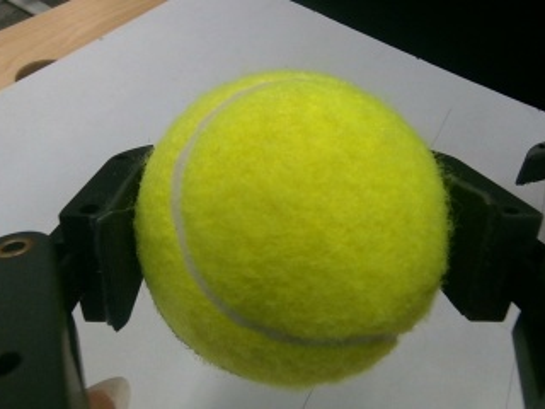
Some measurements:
- the ball at (x=295, y=225) camera depth: 49 millimetres
- the point at (x=321, y=362) distance from viewpoint: 57 millimetres
- depth reading for the point at (x=476, y=123): 344 millimetres
- less depth (the point at (x=430, y=316) vs the point at (x=108, y=106)): The point at (x=430, y=316)
- estimated depth of the point at (x=450, y=329): 222 millimetres
- depth reading for the point at (x=99, y=125): 270 millimetres
- the point at (x=533, y=220) depth value: 77 millimetres
- 3D dist the ball at (x=295, y=225) to the point at (x=476, y=123): 355 millimetres
